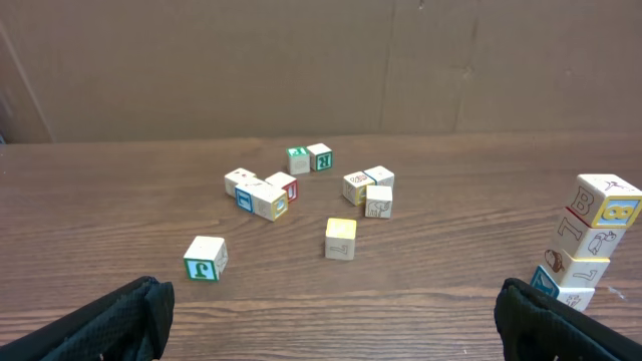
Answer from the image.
Input: Trading the positions of the yellow cube at 341,239 and the green-lettered cube at 206,258, which of them, the yellow cube at 341,239 or the green-lettered cube at 206,258, moves to the right?
A: the green-lettered cube B: the yellow cube
Output: A
Input: With the camera turned upside down around its lens axis, which side of the yellow cube at 341,239 would the green-lettered cube at 206,258 be on, right or left?
A: left B: right
Output: B
Input: If I push the tower from its right side, will it move away from the centre or toward the centre of the photo?
A: away from the centre B: toward the centre
Output: B
